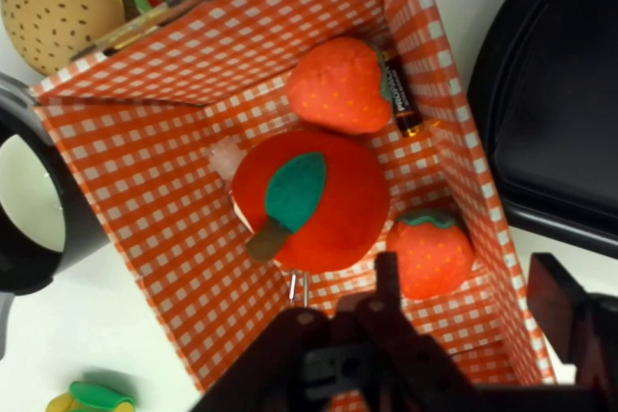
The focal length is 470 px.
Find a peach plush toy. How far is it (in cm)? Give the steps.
Location: (354, 206)
Edges: (293, 130), (330, 271)
Span in pixels = sqrt((330 - 293)**2 + (271 - 130)**2) = 146 px
True span ~ 7.5 cm
Distance from the camera = focal length * true span / span in pixels = 470 * 7.5 / 146 = 24.1 cm
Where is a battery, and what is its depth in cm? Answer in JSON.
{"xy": [405, 103], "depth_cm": 25.9}
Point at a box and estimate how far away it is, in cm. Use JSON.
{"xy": [118, 180], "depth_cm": 23.8}
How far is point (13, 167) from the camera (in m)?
0.312
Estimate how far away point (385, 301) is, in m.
0.127
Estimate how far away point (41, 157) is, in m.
0.248
